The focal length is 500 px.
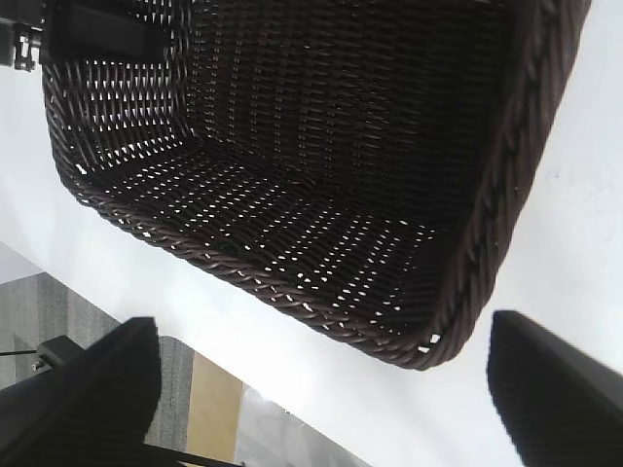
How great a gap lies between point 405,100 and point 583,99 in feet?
0.315

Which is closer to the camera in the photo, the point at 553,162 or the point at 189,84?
the point at 553,162

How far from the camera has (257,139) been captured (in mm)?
368

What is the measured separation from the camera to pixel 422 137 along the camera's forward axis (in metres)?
0.303

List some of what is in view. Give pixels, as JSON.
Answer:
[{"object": "tan strip", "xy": [216, 413]}]

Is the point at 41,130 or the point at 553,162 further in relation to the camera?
the point at 41,130

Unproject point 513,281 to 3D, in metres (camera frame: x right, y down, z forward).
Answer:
(0.116, 0.034, 0.293)

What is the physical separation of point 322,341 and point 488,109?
7.65 inches

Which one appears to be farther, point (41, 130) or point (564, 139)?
point (41, 130)

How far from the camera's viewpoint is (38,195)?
0.524m

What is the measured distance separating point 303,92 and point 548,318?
8.26 inches

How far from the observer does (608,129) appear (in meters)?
0.260

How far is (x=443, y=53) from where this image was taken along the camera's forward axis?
29.2 centimetres

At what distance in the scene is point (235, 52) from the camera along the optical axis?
370mm

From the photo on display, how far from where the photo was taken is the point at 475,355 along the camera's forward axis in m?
0.309

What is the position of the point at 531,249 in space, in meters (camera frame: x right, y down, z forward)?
(0.123, 0.015, 0.286)

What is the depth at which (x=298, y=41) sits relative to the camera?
1.122 ft
